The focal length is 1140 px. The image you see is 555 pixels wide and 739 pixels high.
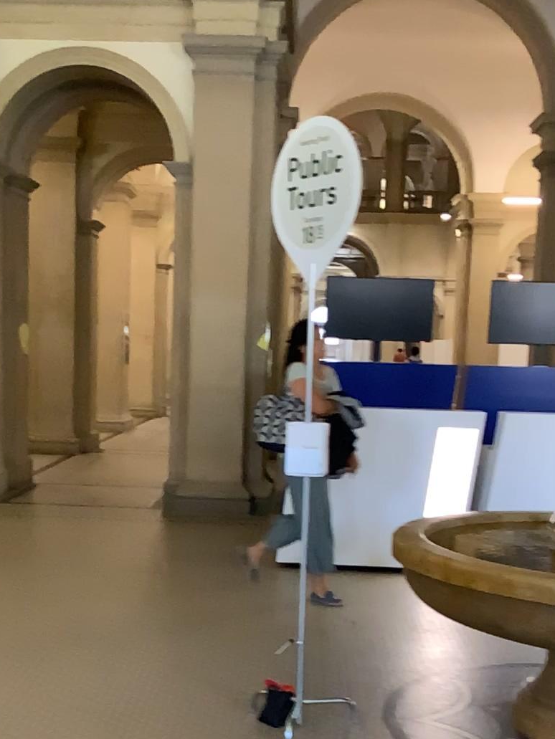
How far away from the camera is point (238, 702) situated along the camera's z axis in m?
4.88

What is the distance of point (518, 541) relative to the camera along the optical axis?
183 inches

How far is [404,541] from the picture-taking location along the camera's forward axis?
459 centimetres

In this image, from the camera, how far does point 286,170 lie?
4818 mm

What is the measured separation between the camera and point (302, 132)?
4750mm
